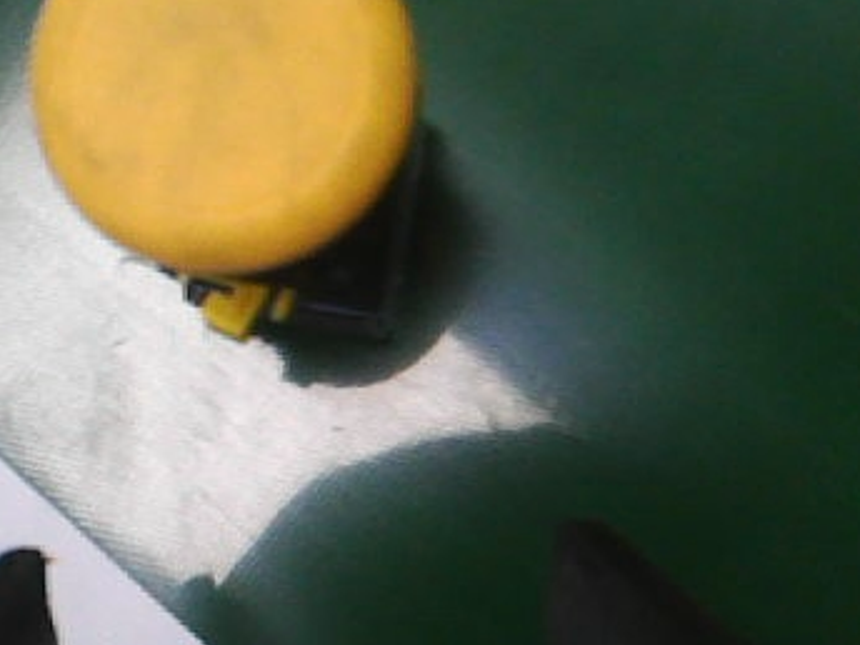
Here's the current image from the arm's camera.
Input: Depth of the yellow button @ (223,48) from the viewer, in millimeters? Digits only.
Output: 116
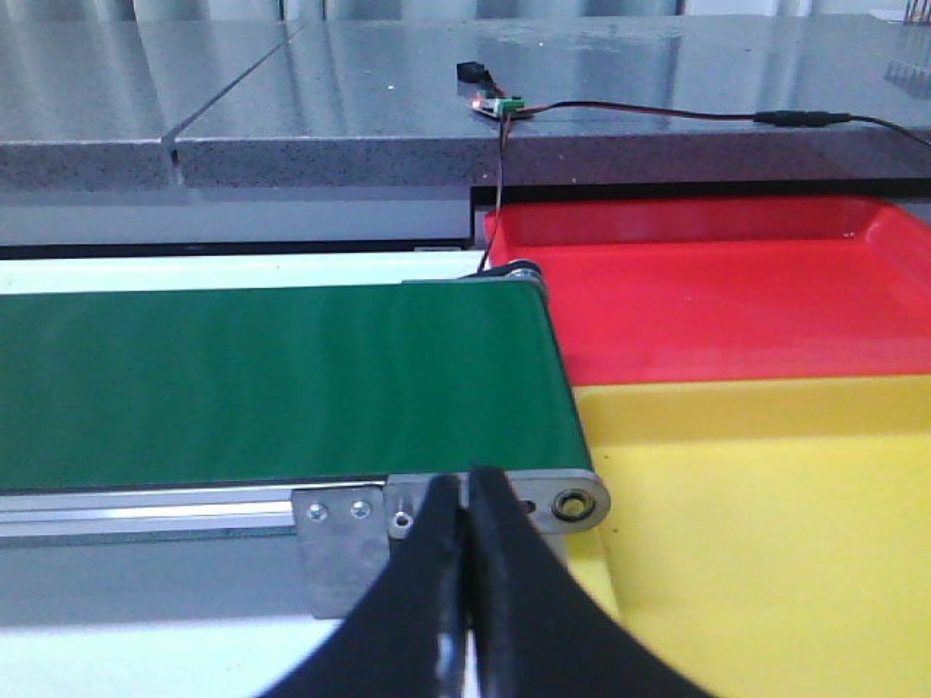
Input: Depth of the yellow tray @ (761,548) from the viewer, in millimeters? Digits only.
Output: 315
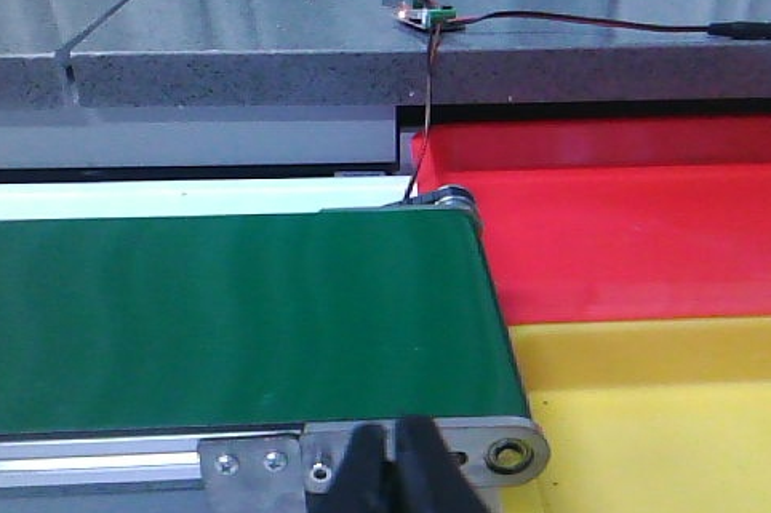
Input: Depth of the red tray @ (639,218) from the viewer, in millimeters? Digits only.
Output: 524
